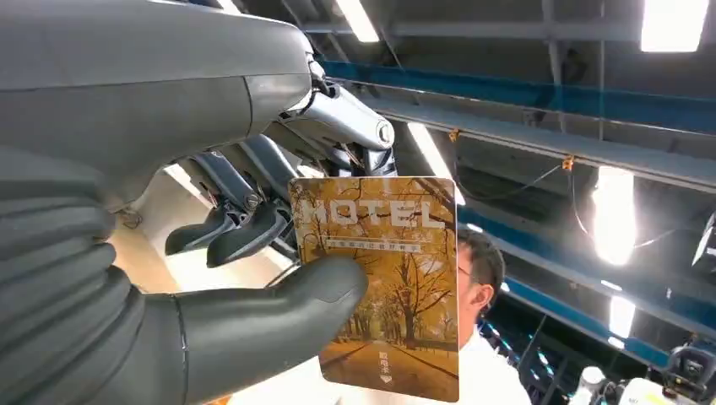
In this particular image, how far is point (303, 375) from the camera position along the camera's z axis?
0.54 meters

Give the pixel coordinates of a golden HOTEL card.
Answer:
[380, 279]

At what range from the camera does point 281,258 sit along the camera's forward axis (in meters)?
0.57
